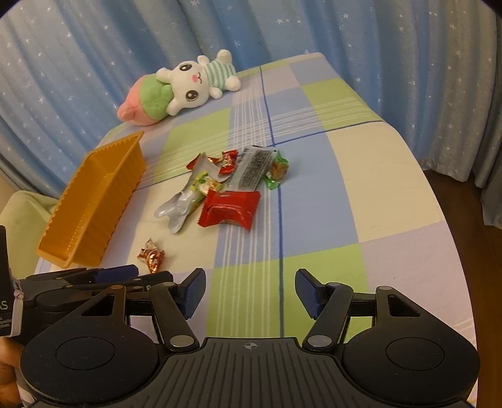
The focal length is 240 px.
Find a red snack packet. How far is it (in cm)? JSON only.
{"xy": [231, 207], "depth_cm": 23.8}
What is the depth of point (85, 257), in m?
0.28
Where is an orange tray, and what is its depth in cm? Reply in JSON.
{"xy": [124, 166], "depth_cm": 34.3}
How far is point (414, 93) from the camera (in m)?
0.56
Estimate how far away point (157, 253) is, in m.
0.26
